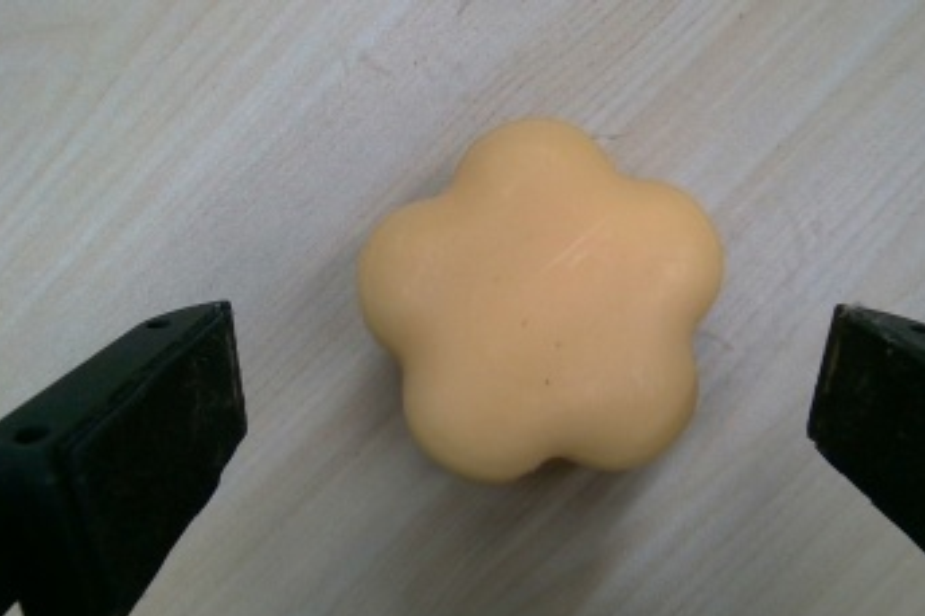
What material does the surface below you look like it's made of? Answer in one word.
Wood
Would a 30 millimetres slot accommodate the orange flower-shaped soap at (541, 299) widthwise? Reply YES or NO.
NO
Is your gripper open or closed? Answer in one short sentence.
Your gripper is open.
I want to know how far the orange flower-shaped soap at (541, 299) is from the camera. A rough figure will do. Say it as you would aloud.
Ninety-five millimetres
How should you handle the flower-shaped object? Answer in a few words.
Grip its sides gently but securely.
